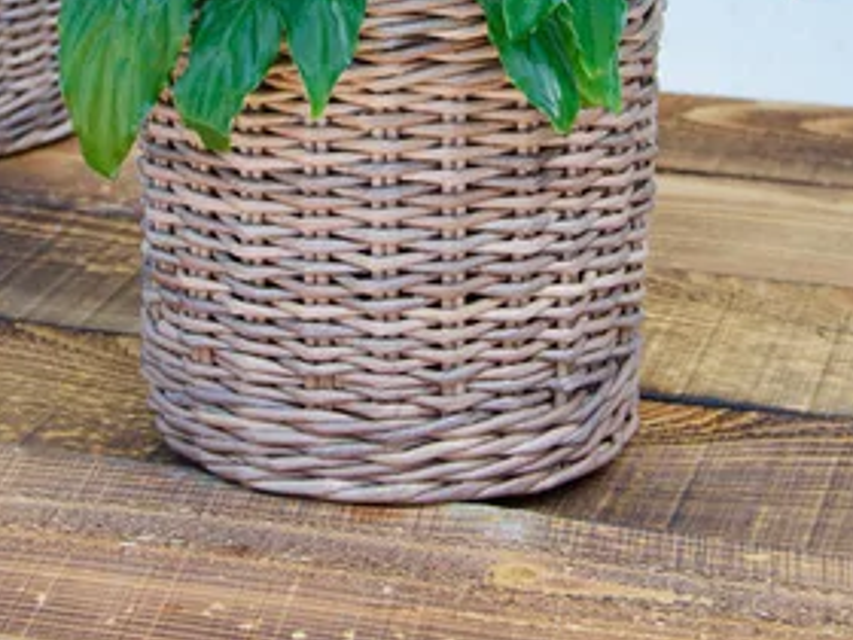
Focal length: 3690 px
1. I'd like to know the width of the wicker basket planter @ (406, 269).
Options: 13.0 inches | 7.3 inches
7.3 inches
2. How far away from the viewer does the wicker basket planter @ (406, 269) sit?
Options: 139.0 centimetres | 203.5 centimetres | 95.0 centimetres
139.0 centimetres
